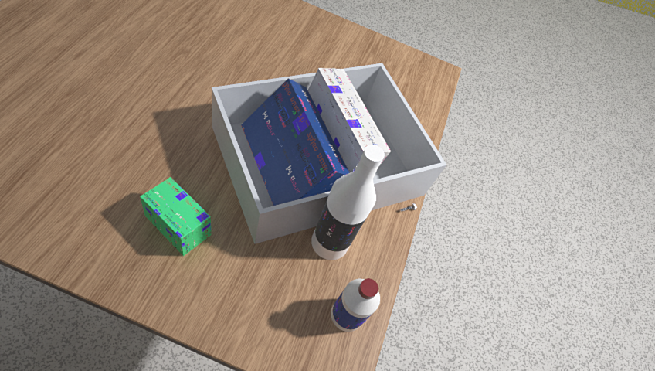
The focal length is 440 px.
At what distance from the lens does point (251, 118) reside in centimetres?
93.8

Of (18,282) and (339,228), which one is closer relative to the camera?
(339,228)

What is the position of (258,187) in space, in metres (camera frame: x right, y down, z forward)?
(-0.143, 0.004, 0.920)

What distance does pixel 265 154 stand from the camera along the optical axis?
2.946ft

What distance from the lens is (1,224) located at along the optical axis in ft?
2.54

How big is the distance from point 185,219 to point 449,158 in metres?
1.72

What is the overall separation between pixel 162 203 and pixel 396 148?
1.774ft

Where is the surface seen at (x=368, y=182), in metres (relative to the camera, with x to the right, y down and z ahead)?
(0.062, -0.005, 0.681)

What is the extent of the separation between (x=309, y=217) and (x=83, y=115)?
20.66 inches

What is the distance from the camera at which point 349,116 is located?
2.778 ft

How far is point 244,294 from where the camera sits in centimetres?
79.7

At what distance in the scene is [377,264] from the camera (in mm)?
885

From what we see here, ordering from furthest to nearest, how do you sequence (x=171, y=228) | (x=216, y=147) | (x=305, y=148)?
(x=216, y=147), (x=305, y=148), (x=171, y=228)

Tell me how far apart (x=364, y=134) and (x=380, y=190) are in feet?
0.39

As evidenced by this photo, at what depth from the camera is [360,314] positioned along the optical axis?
71.8 centimetres

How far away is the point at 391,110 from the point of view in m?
1.03

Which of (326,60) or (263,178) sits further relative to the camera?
(326,60)
